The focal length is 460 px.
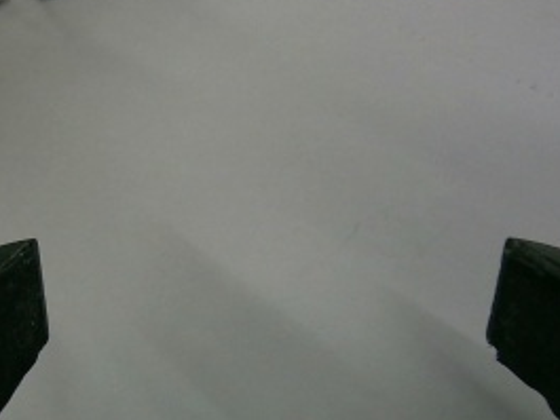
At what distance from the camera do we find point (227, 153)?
0.157 meters

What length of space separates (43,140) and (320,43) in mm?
113

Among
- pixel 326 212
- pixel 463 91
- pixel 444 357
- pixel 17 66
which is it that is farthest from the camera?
pixel 17 66

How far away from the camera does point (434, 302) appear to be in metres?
0.127

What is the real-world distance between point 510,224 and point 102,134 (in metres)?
0.137

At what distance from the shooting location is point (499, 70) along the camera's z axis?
17.1 centimetres

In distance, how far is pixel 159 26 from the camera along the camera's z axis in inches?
7.71

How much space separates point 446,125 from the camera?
6.25 inches

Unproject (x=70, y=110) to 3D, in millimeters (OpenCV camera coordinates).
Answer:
(-82, -39, 172)

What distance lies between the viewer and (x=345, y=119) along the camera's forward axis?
163mm

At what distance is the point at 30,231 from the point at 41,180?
21mm

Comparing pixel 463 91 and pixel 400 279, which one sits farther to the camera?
pixel 463 91

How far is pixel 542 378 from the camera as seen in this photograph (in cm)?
8.2

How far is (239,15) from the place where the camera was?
0.196 m

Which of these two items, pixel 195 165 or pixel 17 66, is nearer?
pixel 195 165

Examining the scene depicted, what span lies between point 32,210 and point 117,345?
0.197ft

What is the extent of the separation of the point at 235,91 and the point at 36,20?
0.111m

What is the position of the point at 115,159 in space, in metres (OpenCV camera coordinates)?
(-0.059, -0.018, 0.158)

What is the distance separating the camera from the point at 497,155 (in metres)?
0.151

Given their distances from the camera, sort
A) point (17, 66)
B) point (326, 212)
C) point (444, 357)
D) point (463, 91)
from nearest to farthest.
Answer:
point (444, 357) → point (326, 212) → point (463, 91) → point (17, 66)

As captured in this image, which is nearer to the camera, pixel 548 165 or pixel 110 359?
pixel 110 359

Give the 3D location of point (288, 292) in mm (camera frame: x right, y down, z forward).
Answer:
(2, 23, 130)

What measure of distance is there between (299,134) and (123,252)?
0.232ft
